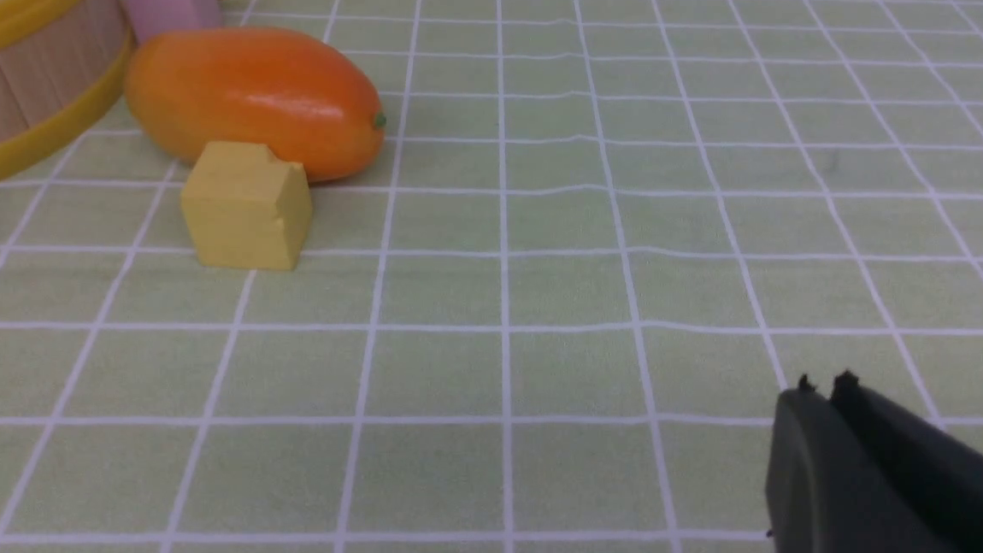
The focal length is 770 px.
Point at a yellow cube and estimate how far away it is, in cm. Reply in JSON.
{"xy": [245, 191], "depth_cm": 28.5}
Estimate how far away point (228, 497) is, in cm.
23.7
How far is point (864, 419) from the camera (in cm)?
9.8
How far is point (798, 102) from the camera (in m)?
0.41
